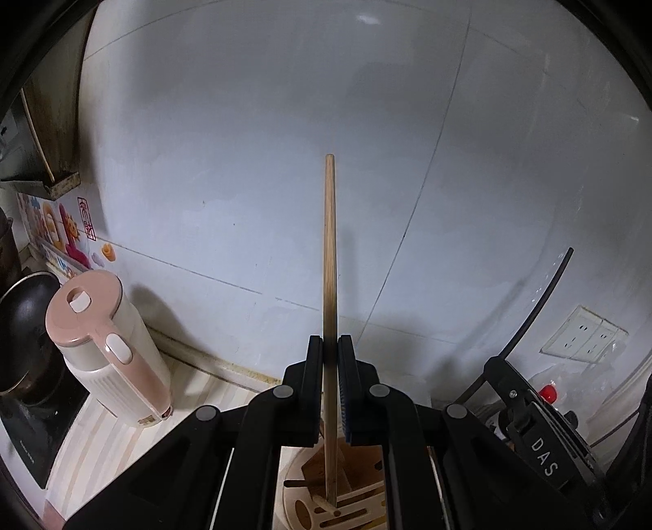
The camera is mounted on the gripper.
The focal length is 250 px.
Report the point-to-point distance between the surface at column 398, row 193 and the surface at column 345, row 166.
about 4.4 centimetres
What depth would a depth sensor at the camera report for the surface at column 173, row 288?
about 29.2 centimetres
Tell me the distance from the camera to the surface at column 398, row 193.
about 17.4 centimetres
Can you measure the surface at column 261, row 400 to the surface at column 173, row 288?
about 29.2 centimetres
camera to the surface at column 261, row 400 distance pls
about 7.1 centimetres
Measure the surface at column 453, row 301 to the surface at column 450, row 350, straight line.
about 8.0 centimetres
